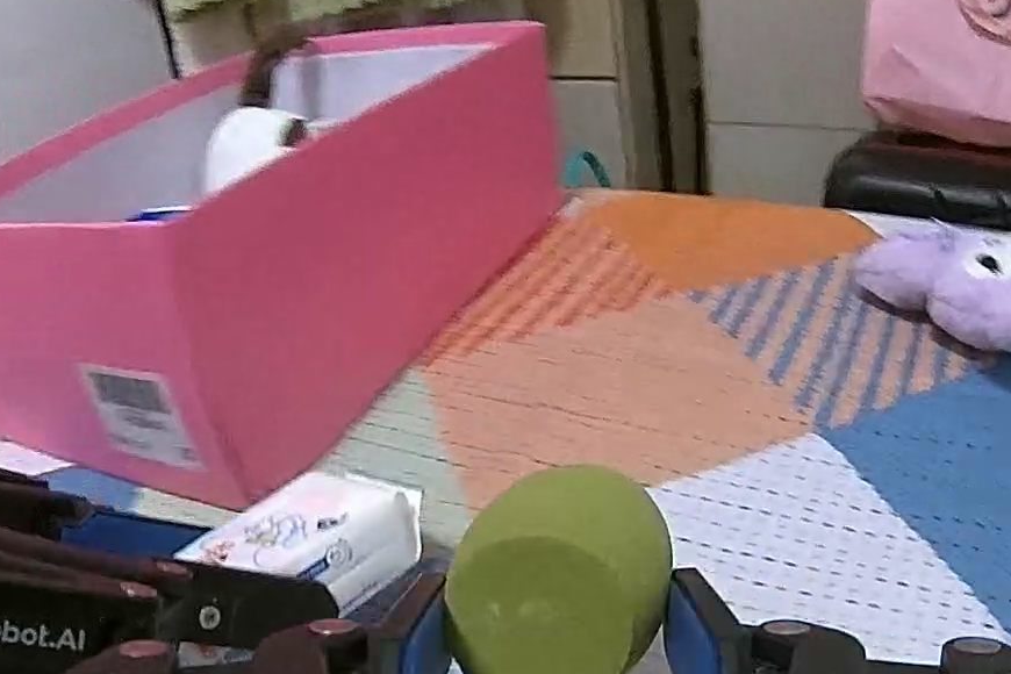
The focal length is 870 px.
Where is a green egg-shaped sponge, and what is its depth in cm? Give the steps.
Location: (556, 589)
Edge pixels: (446, 588), (667, 588)
Size in the image = 667 - 446 = 221 px
Real size ~ 3.4 cm
Depth = focal length * real size / size in the image = 870 * 3.4 / 221 = 13.4 cm
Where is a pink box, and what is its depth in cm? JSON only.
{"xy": [201, 353], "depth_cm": 24.8}
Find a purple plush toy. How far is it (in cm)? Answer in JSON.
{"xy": [988, 291], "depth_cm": 29.5}
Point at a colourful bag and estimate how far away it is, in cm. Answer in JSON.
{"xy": [1002, 22], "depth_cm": 79.1}
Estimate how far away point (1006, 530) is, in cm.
23.6
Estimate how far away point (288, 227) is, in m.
0.275
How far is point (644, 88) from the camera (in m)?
1.324
